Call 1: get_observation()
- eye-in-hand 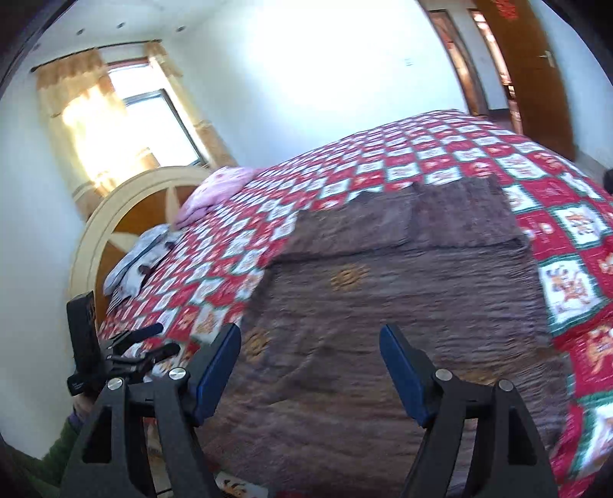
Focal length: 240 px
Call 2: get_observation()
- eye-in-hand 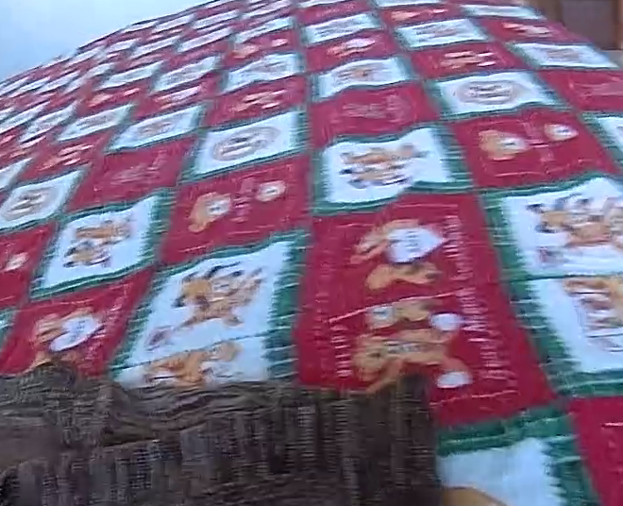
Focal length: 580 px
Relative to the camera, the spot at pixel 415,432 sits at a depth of 0.17m.
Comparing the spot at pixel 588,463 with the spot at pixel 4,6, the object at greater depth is the spot at pixel 4,6.
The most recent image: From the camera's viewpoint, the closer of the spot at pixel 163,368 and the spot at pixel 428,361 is the spot at pixel 428,361.
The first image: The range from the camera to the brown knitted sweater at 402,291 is 0.26m.
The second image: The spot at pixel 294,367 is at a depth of 0.23m.
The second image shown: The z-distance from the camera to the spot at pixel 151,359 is 0.26m.
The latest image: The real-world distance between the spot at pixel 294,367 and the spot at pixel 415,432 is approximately 0.07m.
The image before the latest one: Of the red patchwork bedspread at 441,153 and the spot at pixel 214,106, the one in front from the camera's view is the red patchwork bedspread at 441,153.
